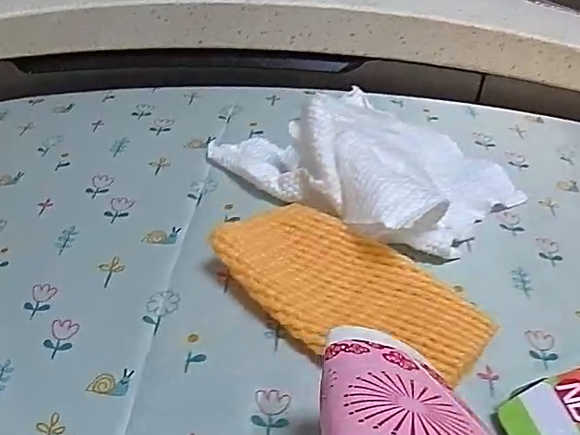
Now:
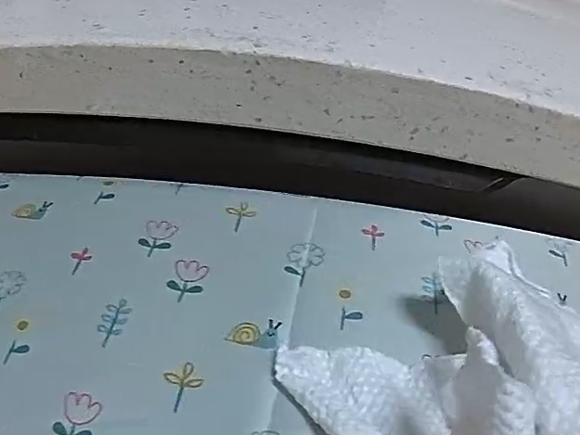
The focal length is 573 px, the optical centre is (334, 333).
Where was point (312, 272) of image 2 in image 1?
[234, 117]
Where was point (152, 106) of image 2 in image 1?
[136, 40]
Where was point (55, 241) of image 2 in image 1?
[79, 119]
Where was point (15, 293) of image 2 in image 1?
[57, 143]
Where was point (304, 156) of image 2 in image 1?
[229, 62]
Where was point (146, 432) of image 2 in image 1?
[138, 185]
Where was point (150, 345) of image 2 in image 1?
[140, 153]
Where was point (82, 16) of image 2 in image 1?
out of view
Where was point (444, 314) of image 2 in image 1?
hidden
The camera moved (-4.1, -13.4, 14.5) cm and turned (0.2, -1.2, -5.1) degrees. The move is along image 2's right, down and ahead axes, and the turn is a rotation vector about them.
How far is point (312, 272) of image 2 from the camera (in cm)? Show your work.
Same point in image 1: (234, 117)
Lens distortion: too large to triangulate
Depth by eye ≈ 24.4 cm
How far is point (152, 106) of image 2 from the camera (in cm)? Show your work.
Same point in image 1: (136, 40)
Lens distortion: too large to triangulate
Depth by eye ≈ 24.6 cm
